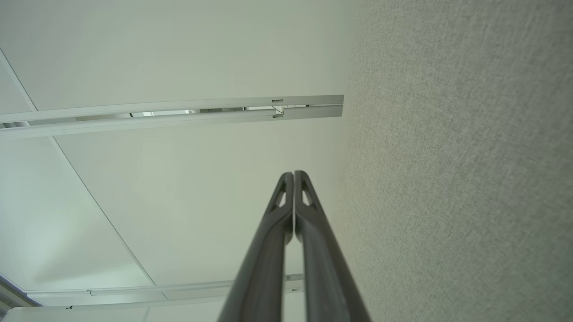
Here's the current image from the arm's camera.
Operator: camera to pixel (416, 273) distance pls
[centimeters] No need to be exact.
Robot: Looking through the camera, pixel (416, 273) is about 21 centimeters away.
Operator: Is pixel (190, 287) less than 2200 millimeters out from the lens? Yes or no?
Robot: Yes.
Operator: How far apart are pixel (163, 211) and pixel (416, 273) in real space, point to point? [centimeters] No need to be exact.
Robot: Measured point to point, pixel (163, 211) and pixel (416, 273) are 98 centimeters apart.
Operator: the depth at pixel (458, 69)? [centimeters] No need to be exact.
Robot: From the lens, pixel (458, 69) is about 15 centimeters away.
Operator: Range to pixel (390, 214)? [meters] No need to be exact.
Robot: In this image, the depth of pixel (390, 214) is roughly 0.24 meters.
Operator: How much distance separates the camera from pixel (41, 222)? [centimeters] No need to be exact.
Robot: The depth of pixel (41, 222) is 88 centimeters.
